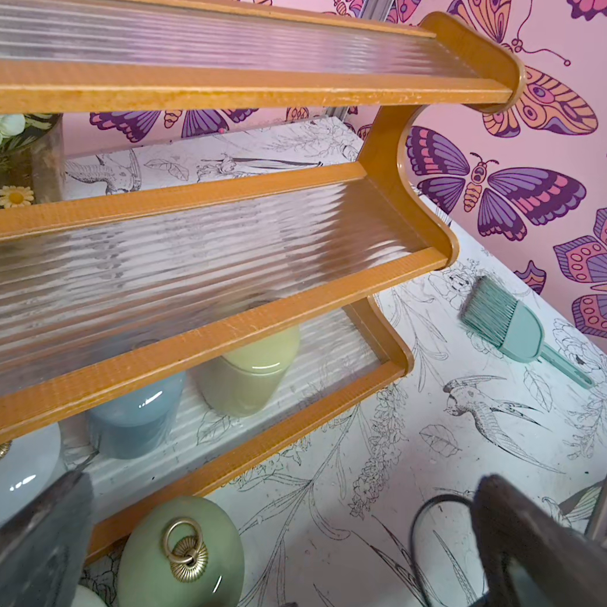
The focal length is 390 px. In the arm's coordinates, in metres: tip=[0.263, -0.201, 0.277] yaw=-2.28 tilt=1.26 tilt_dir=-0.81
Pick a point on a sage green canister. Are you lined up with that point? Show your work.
Sage green canister: at (182, 570)
Going straight down, the gripper lands at: (196, 604)
Offset right in the image: about -0.011 m
Offset up in the image: about 0.014 m
Image right, in the arm's axes = (cos(yaw), sin(yaw)) = (cos(-2.28), sin(-2.28)) = (-0.651, -0.759)
Image up, in the arm's axes = (-sin(yaw), cos(yaw)) = (0.759, -0.651)
Move = offset right * image right + offset up * image up = -0.011 * (-0.651, -0.759) + 0.014 * (0.759, -0.651) = (0.018, -0.001) m
New position = tip + move = (0.263, -0.201) + (0.018, -0.001) = (0.281, -0.202) m
Distance to move = sqrt(0.018^2 + (-0.001)^2) = 0.018 m
Lined up (within 0.02 m)? 0.018 < 0.02, so yes
